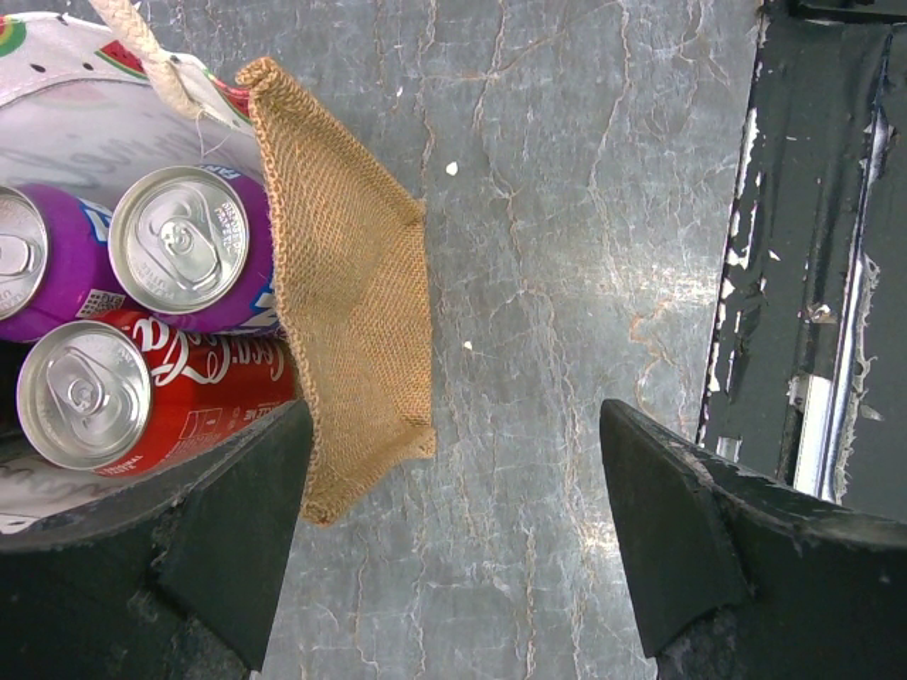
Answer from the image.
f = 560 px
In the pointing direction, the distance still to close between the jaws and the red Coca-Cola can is 0.029 meters.
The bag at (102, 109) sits 0.194 meters from the gripper's fingertips.
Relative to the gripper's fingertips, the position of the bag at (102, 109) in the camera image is higher.
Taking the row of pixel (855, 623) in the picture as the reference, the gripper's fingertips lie above it.
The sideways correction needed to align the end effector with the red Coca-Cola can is 0.118 meters left.
